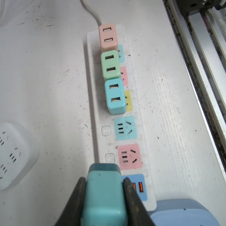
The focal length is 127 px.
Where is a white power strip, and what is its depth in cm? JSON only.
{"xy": [128, 142], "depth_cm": 20.3}
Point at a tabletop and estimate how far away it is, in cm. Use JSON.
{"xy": [41, 78], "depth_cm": 29.0}
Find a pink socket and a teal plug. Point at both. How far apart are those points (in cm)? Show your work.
Pink socket: at (129, 156), depth ≈ 19.8 cm
Teal plug: at (102, 197), depth ≈ 7.5 cm
Gap across the image ≈ 4.5 cm
Depth gap = 19.8 - 7.5 = 12.3 cm
Straight-line distance = √(gap across the image² + depth gap²) = √(4.5² + 12.3²) = 13.1 cm
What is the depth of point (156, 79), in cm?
24.3
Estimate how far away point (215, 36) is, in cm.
23.6
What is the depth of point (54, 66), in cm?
28.9
